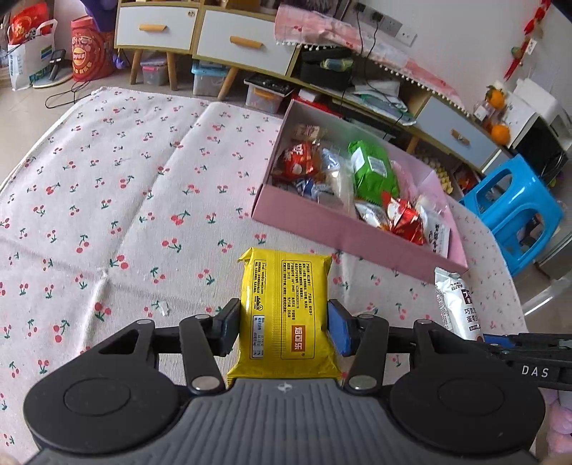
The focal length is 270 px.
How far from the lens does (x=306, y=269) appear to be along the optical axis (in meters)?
0.151

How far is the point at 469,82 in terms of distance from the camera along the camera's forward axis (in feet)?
2.927

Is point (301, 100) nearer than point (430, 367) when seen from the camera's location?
No

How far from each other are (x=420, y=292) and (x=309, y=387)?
25.6cm

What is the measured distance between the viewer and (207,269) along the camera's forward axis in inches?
8.01

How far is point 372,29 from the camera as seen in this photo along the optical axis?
82.3 centimetres

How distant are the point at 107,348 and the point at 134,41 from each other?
47.02 inches

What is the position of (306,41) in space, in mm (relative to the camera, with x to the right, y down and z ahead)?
(81, -702, 729)

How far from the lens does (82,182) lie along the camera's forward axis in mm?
207

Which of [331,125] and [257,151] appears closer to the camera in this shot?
[257,151]

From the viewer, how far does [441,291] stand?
0.693 feet

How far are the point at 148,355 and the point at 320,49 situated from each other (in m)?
1.009

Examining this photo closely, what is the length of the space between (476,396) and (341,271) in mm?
203

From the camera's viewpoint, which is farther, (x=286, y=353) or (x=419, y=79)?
(x=419, y=79)

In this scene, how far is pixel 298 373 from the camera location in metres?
0.126

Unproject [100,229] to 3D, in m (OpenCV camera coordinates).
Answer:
(-0.157, -0.012, 0.189)

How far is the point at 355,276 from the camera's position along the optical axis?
0.249 metres
